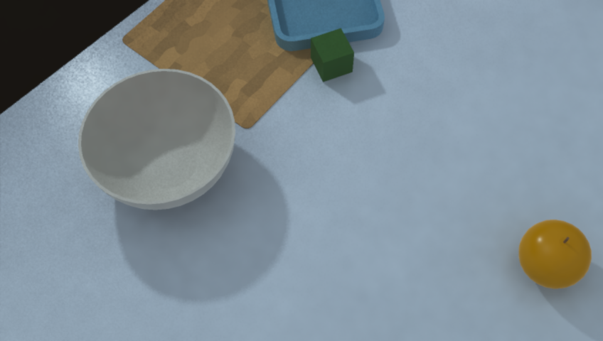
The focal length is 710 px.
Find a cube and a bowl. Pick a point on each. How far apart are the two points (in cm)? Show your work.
Cube: at (332, 55), depth ≈ 80.0 cm
Bowl: at (157, 138), depth ≈ 79.3 cm
Gap across the image ≈ 21.9 cm
Depth gap = 80.0 − 79.3 = 0.7 cm
Distance = √(gap across the image² + depth gap²) = √(21.9² + 0.7²) = 21.9 cm
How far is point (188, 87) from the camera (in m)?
0.771
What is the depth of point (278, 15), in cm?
87.1
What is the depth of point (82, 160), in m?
0.709
